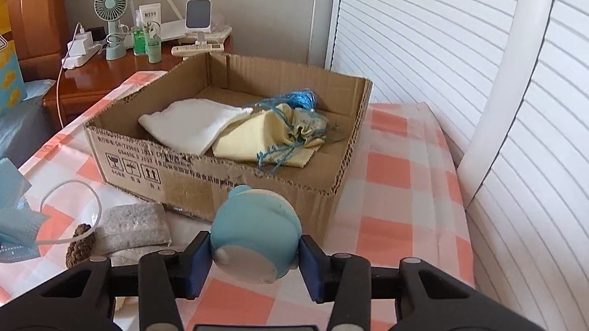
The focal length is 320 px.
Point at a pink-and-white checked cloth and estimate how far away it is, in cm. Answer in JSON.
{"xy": [398, 208], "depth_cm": 31.1}
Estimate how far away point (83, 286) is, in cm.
7.7
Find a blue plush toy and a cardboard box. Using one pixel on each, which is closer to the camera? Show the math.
Blue plush toy: pixel (256, 231), depth ≈ 11.8 cm
Cardboard box: pixel (192, 183), depth ≈ 26.7 cm
Comparison: 11.8 < 26.7
Answer: blue plush toy
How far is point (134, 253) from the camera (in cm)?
24.3
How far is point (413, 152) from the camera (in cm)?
38.9
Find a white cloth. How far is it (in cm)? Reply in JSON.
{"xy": [190, 124], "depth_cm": 37.9}
